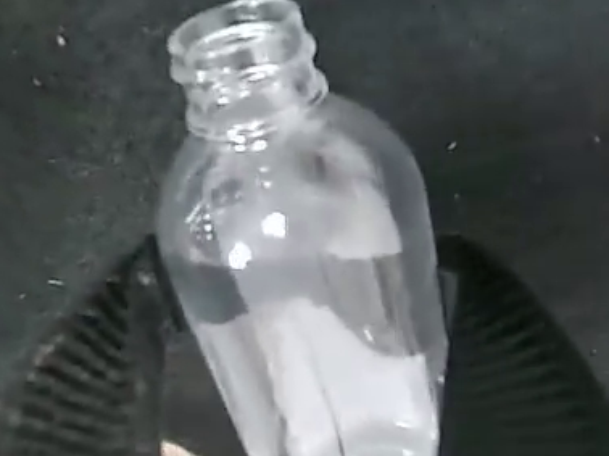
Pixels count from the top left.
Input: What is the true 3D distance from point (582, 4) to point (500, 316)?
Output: 4.8 cm
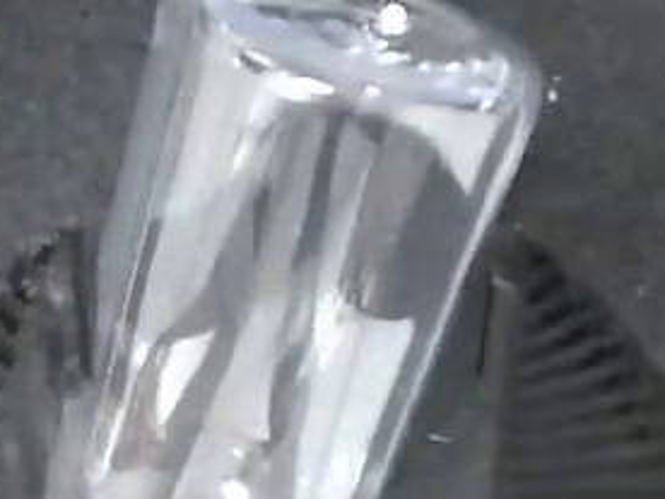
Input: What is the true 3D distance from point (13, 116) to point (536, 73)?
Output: 6.8 cm
